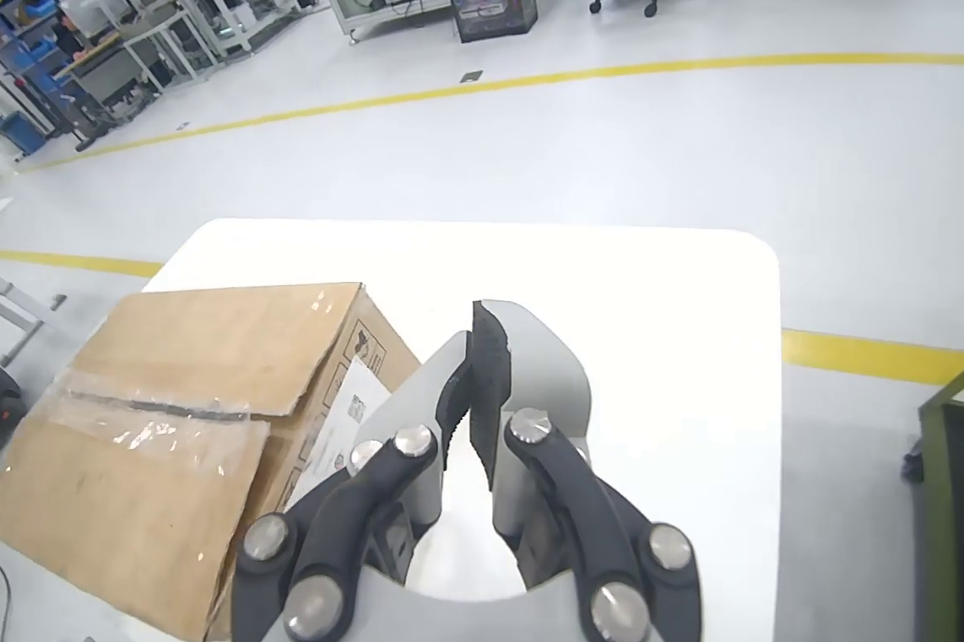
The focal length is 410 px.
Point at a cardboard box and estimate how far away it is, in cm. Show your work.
Location: (182, 424)
Edge pixels: (82, 589), (295, 286)
Apparent span = sqrt((295 - 82)^2 + (589 - 286)^2) = 370 px
Actual span: about 24.5 cm
Distance from the camera = focal length * actual span / apparent span = 410 * 24.5 / 370 = 27.1 cm
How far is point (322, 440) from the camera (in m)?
0.280
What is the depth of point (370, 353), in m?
0.328
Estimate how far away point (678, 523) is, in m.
0.304
